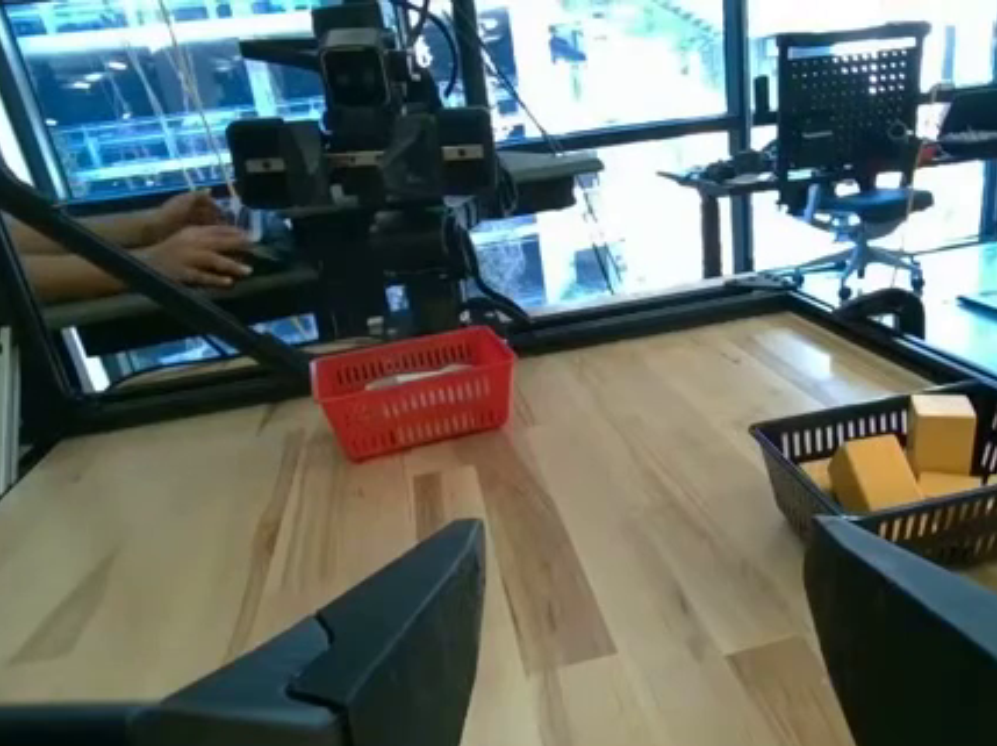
**Which side of the block at <877, 486> would you tap to send it away from the middle of the picture, right or left?**
Left.

**Should the camera swing left or right to carry the block at <877, 486> away from the centre of the view?**
Left.

